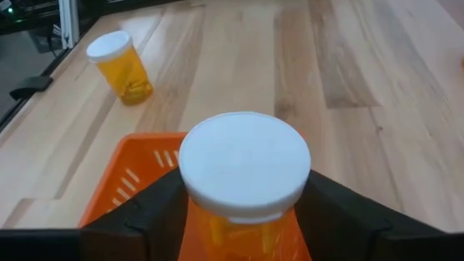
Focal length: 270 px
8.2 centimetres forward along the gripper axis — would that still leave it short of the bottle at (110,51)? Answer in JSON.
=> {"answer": true}
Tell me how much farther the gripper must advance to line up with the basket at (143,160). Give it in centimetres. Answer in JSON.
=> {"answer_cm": 6.4}
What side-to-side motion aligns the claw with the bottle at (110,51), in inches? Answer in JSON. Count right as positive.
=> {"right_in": -4.3}
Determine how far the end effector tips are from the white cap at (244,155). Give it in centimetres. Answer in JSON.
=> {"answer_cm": 2.0}
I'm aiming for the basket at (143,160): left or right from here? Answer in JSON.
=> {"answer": "left"}
